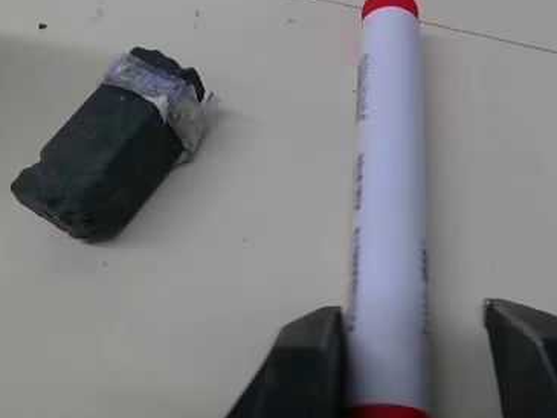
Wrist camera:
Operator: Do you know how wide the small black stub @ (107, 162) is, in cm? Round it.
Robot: 2 cm.
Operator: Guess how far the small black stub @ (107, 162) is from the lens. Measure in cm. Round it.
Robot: 12 cm.
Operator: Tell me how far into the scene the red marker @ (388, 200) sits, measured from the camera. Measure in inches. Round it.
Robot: 5 in.
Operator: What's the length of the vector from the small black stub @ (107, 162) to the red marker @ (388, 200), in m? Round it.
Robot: 0.06 m.
